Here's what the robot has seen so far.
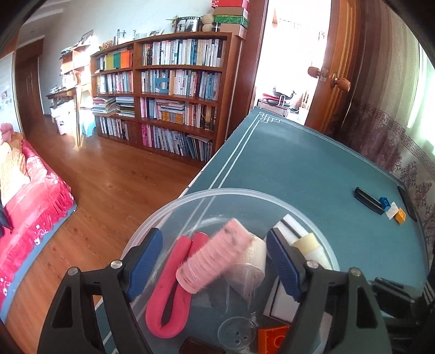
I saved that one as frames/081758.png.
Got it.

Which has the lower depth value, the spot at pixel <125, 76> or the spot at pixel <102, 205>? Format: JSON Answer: {"estimate": "spot at pixel <102, 205>"}
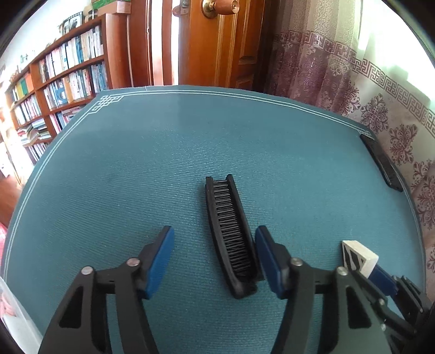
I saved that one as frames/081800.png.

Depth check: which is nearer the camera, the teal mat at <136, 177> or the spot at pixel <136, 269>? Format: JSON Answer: {"estimate": "spot at pixel <136, 269>"}
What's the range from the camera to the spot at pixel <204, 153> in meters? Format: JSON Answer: {"estimate_m": 0.189}
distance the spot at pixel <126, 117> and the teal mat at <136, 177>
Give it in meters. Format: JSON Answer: {"estimate_m": 0.147}
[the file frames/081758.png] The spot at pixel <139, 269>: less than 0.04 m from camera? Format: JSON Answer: {"estimate": false}
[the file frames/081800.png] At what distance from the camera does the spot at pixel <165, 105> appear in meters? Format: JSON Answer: {"estimate_m": 0.258}
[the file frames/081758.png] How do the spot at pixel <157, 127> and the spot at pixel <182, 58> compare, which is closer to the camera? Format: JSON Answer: {"estimate": "spot at pixel <182, 58>"}
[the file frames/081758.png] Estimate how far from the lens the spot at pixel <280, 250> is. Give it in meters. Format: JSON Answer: {"estimate_m": 0.088}
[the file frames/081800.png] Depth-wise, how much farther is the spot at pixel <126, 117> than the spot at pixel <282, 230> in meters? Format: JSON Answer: {"estimate_m": 0.099}
